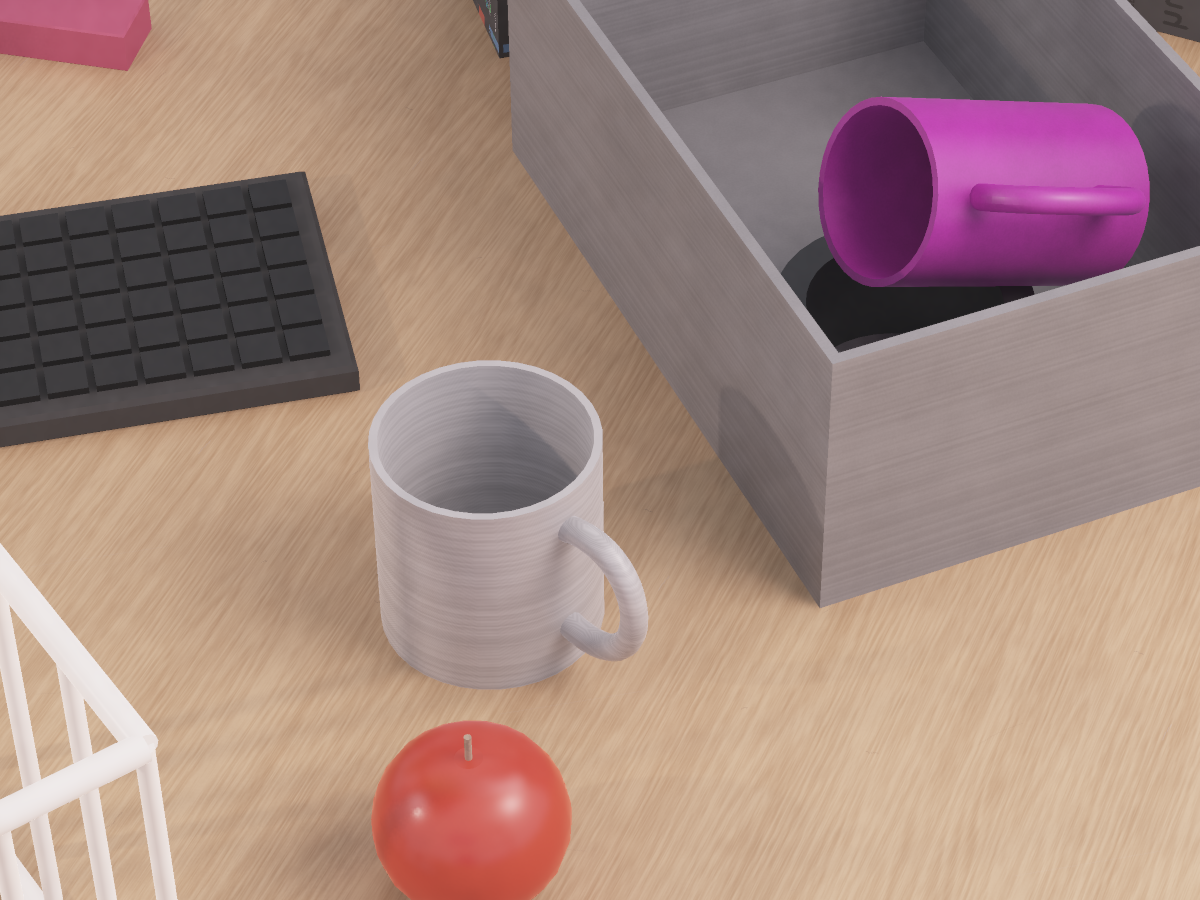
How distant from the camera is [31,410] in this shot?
128.8cm

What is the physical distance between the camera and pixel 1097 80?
4.372 feet

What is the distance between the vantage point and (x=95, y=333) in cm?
131.7

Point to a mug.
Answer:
(500, 566)

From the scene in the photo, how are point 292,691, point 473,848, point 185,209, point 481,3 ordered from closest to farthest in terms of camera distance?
point 473,848 < point 292,691 < point 185,209 < point 481,3

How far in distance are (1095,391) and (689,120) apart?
0.964 feet

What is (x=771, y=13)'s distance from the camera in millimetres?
1433

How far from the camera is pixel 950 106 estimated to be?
4.000ft

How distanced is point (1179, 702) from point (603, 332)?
29.0 cm

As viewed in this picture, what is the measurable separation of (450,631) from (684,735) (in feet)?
0.298

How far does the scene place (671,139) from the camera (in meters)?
1.238

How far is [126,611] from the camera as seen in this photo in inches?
48.34

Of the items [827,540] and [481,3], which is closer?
[827,540]

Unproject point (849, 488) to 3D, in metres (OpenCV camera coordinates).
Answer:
(0.089, 0.014, 1.190)

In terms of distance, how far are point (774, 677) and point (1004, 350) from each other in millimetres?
144

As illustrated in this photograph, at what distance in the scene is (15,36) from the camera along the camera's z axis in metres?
1.473

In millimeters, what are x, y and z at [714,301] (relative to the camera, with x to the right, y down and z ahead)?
(43, -55, 1240)

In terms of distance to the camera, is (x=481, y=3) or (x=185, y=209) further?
(x=481, y=3)
